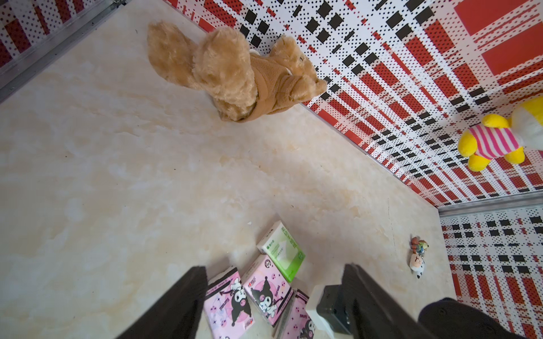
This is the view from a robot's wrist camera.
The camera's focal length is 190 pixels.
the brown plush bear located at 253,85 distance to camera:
27.6 cm
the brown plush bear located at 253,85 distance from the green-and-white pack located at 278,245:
23.5 cm
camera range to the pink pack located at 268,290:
27.9 cm
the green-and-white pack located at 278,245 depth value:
30.8 cm
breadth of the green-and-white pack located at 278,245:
5.0 cm
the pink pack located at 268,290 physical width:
5.3 cm
